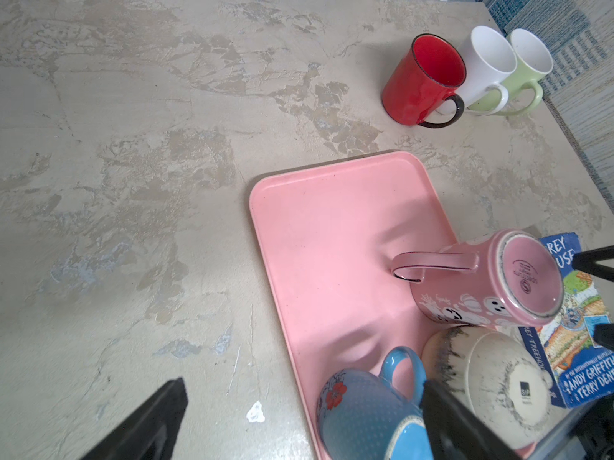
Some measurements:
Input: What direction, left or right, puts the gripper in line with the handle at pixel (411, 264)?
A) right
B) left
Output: A
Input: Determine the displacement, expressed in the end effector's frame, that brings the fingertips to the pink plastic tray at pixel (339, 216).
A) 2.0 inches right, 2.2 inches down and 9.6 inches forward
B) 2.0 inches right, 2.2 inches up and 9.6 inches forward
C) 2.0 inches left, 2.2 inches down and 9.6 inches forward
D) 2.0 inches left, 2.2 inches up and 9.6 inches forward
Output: A
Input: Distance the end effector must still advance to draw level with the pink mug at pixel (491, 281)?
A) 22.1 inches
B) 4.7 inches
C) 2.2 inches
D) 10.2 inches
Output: B
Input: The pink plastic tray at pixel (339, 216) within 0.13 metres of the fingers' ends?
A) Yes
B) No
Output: B
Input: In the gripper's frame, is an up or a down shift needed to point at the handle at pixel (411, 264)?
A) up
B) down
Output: B
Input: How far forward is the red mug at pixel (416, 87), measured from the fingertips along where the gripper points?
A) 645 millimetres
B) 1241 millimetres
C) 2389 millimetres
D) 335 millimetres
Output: D
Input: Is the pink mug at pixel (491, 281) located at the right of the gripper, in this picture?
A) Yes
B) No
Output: A
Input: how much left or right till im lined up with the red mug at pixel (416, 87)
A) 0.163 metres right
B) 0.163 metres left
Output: A
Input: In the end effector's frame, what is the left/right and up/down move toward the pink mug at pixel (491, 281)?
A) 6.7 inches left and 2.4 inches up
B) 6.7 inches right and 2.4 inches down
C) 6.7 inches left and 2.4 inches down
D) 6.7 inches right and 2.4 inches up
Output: B
